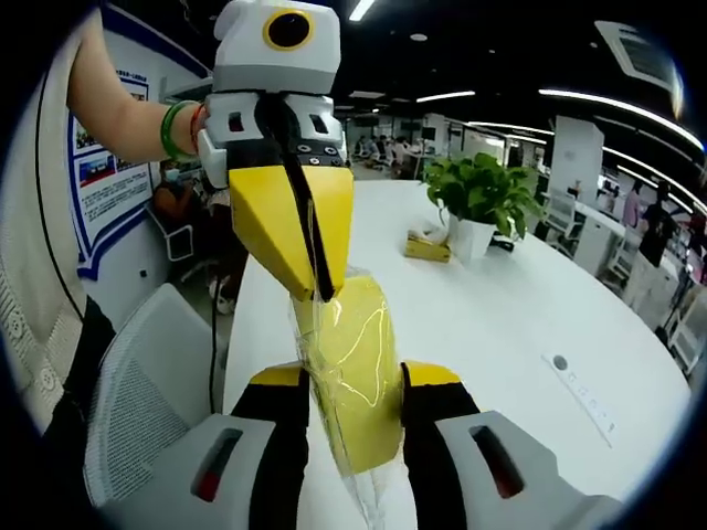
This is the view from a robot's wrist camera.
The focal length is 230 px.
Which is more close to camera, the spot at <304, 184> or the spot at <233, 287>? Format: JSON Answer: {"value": "spot at <304, 184>"}
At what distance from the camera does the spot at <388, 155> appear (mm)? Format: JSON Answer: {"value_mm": 5225}
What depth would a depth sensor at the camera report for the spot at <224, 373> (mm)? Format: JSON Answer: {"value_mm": 321}
